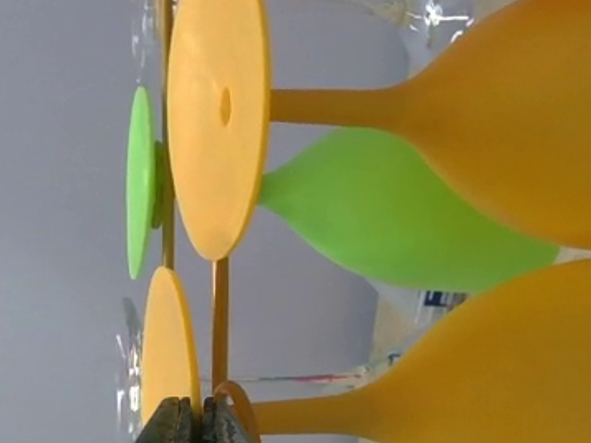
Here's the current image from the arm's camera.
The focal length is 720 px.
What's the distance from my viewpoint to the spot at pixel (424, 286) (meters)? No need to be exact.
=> 0.31
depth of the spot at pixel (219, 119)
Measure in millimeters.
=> 175
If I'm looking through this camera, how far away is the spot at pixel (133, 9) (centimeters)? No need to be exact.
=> 74
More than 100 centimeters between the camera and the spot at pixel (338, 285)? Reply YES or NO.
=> NO
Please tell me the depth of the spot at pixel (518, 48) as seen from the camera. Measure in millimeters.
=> 200
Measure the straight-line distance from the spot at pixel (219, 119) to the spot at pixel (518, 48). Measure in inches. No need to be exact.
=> 3
